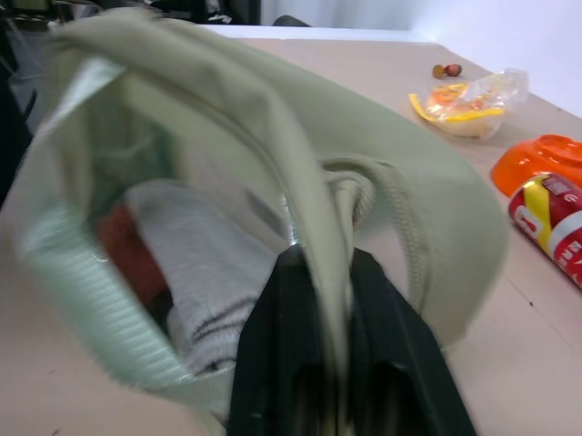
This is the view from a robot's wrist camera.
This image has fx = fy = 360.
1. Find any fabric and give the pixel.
(273, 146)
